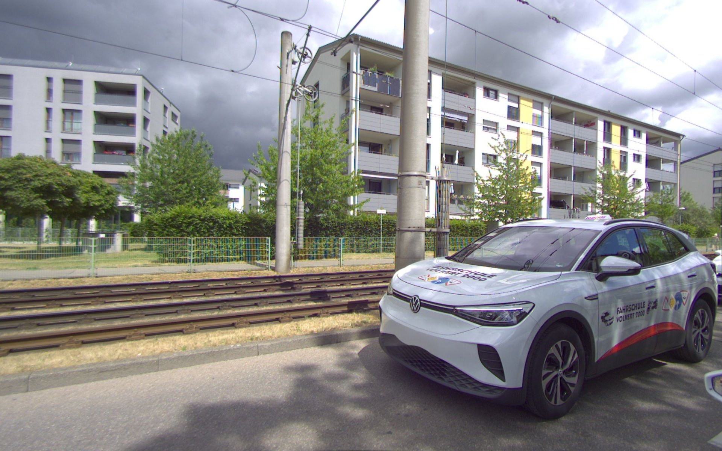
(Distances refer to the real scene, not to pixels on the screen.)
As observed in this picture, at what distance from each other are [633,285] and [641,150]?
51022mm

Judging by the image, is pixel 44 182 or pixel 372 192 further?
pixel 372 192

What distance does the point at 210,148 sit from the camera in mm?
23187

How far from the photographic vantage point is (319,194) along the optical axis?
15920mm

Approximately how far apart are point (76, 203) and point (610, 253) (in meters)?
20.9

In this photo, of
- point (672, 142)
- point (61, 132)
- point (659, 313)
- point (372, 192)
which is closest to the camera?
point (659, 313)

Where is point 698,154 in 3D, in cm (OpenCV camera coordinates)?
(5974, -1272, 6617)

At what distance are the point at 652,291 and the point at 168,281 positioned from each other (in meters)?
10.2

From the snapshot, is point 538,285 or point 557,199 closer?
point 538,285

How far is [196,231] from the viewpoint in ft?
45.7

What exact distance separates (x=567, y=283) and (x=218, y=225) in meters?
13.4

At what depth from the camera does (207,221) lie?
45.9 ft

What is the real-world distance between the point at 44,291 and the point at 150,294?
2564 mm

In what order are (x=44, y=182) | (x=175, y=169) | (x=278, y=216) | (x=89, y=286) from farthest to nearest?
(x=175, y=169)
(x=44, y=182)
(x=278, y=216)
(x=89, y=286)

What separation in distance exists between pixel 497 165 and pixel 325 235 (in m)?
15.5

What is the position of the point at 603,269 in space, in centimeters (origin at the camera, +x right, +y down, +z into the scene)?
(213, 35, 329)

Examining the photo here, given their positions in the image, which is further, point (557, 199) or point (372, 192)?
point (557, 199)

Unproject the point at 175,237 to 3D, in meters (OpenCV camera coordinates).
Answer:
(-6.98, 0.33, 13.74)

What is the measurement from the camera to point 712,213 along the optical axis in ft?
150

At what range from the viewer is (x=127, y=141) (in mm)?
38109

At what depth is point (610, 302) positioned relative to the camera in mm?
3254

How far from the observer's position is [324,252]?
17.0 meters

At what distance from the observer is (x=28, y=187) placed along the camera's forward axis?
14.6 meters
